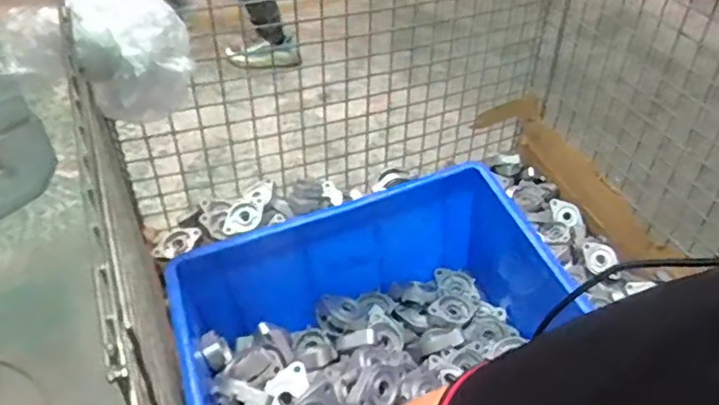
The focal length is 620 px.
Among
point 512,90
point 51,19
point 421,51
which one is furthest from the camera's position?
point 512,90

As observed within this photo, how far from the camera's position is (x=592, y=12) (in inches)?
50.39

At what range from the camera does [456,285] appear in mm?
1194

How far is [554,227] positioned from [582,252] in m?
0.110

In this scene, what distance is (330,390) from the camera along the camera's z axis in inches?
34.00

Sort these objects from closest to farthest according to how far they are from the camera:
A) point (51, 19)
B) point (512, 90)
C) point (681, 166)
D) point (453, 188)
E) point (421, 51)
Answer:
point (51, 19) < point (453, 188) < point (681, 166) < point (421, 51) < point (512, 90)

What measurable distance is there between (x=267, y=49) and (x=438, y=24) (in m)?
0.380

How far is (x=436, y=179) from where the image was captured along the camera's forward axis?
1.064 m

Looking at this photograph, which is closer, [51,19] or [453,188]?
[51,19]

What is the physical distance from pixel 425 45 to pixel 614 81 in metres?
0.435

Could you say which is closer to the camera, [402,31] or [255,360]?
[255,360]

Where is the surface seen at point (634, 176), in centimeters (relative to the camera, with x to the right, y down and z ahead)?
(61.2, -5.7, 132.5)

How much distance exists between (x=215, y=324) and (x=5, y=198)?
393mm

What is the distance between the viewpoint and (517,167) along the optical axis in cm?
158.3

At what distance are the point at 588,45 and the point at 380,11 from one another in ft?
1.652

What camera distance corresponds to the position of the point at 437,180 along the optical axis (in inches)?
42.14

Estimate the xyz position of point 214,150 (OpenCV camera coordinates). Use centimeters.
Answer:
(-29.0, -10.7, 128.8)

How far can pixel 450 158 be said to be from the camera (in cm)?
161.9

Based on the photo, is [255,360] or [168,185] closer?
[255,360]

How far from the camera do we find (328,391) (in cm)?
86.2

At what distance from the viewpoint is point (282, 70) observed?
1213 millimetres

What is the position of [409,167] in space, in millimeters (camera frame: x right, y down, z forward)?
(130, -89, 1581)

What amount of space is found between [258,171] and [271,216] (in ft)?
0.330
